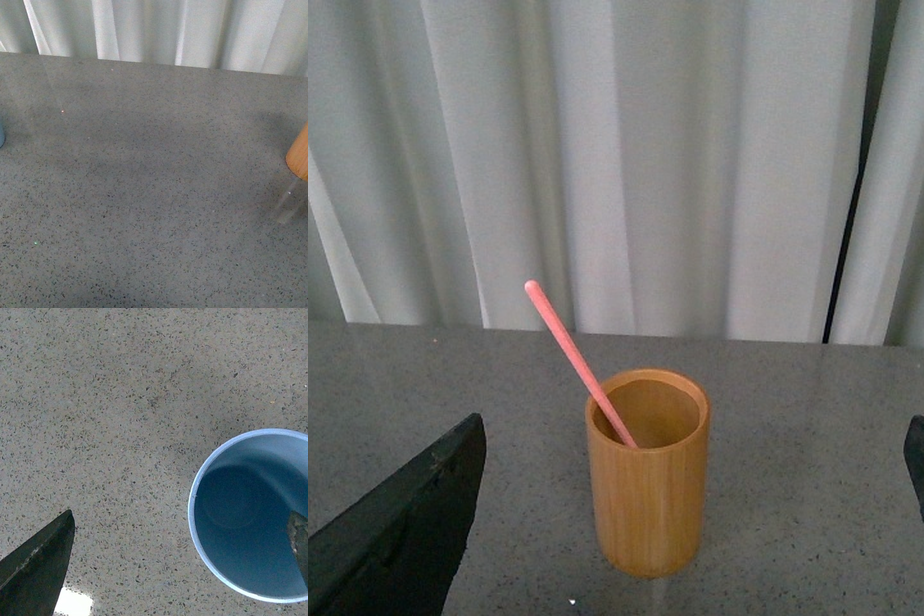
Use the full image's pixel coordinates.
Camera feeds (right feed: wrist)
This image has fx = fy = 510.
Q1. The holder @ (650, 474) — how long is it?
Options: 20.8 centimetres | 14.8 centimetres
A1. 14.8 centimetres

Q2. Does the holder @ (650, 474) stretch wider than 3 centimetres?
Options: Yes | No
A2. Yes

Q3. What's the camera depth reading for the holder @ (650, 474)?
Options: 92.1 centimetres | 52.8 centimetres | 30.3 centimetres
A3. 30.3 centimetres

